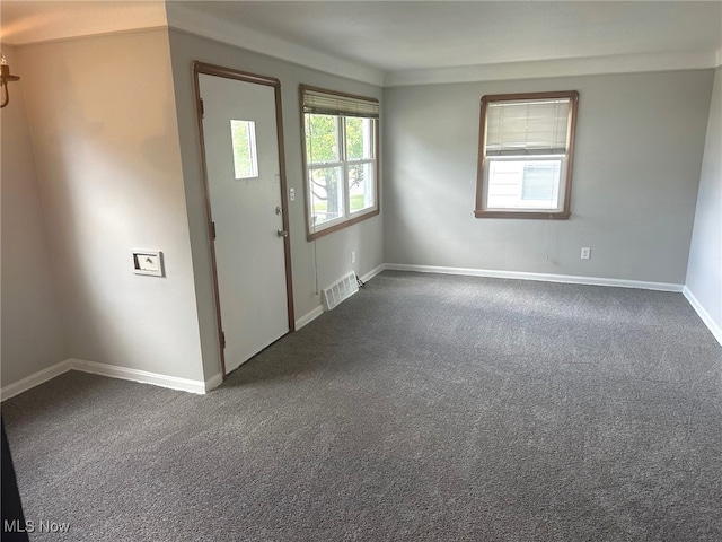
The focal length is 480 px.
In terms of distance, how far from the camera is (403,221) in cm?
588

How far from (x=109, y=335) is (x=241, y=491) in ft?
5.51

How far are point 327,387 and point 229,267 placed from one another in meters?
1.03

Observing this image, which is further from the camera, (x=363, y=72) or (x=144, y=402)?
(x=363, y=72)

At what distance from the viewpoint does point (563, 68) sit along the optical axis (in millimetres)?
4809

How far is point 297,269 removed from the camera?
409 cm

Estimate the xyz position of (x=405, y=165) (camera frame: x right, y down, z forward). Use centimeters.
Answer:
(53, -125, 569)

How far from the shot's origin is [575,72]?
15.7 ft

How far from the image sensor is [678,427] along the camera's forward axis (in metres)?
2.63

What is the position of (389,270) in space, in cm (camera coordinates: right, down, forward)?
(36, -1, 601)

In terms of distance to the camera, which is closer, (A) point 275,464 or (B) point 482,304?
(A) point 275,464

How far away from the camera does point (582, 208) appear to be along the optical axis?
5.10 meters

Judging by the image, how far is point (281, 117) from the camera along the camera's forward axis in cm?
364

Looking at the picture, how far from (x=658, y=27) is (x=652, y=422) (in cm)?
261

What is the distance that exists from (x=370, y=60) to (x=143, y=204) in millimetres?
2631

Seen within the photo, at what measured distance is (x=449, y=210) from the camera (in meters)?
5.63

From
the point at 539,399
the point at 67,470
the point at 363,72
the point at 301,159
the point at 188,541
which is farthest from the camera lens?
the point at 363,72

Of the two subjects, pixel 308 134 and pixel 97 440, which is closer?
pixel 97 440

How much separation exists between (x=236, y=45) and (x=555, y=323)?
329 cm

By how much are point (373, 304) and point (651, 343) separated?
7.74ft

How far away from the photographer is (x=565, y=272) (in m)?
5.34

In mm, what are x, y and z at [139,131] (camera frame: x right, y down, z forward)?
(-1276, -802, 2775)

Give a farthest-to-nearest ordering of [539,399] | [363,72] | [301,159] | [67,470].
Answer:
[363,72], [301,159], [539,399], [67,470]
